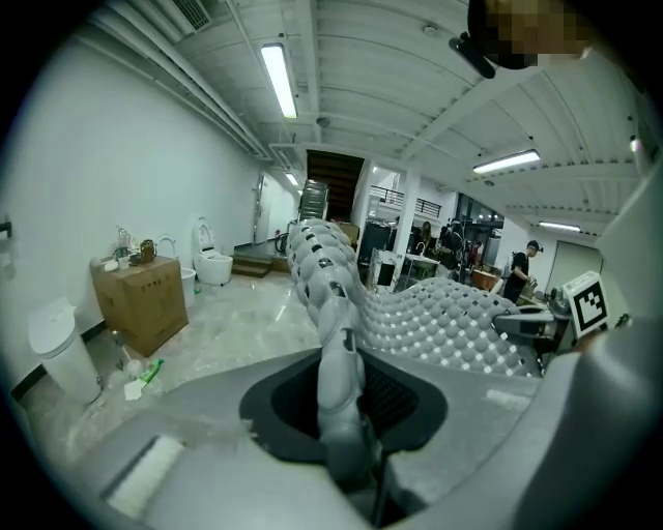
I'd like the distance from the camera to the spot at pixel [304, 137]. 8.1 feet
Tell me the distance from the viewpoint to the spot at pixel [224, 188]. 7.7 feet
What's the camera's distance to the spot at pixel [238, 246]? 11.0 feet
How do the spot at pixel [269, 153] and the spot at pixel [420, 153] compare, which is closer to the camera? The spot at pixel [420, 153]
